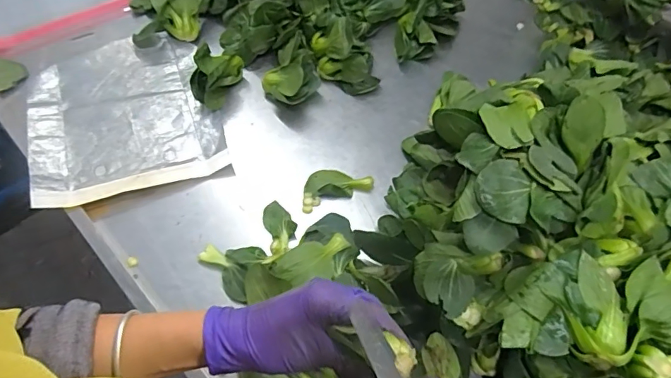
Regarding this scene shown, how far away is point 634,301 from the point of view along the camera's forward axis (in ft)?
1.464

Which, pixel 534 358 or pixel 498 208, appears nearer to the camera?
pixel 498 208

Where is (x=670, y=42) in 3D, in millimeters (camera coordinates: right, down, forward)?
(636, -278, 888)

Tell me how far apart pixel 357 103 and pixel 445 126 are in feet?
0.972

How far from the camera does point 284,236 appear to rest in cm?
63.9

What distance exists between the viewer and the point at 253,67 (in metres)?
0.823

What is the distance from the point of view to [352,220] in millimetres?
667

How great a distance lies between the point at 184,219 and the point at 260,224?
107 mm

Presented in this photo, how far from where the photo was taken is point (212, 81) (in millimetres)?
720

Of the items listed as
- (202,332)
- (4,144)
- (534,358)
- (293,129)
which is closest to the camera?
(202,332)

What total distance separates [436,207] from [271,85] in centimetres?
36.1

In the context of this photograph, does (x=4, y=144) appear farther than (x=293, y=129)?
Yes

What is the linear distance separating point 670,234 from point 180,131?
0.653 m

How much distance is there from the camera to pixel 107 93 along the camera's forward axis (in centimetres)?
75.5

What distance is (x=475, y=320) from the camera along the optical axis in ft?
1.669

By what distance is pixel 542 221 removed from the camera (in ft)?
1.530

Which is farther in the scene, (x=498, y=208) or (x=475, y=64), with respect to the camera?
(x=475, y=64)

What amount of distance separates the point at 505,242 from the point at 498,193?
0.050m

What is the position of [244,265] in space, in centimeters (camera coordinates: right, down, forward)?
(-11.7, 9.9, 60.3)

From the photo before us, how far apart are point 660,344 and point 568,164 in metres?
0.193

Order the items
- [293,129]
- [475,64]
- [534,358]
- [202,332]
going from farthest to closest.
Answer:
[475,64] → [293,129] → [534,358] → [202,332]

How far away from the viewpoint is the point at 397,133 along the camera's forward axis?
0.755m

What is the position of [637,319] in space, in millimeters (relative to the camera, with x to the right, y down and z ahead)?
(288, 125, 447)
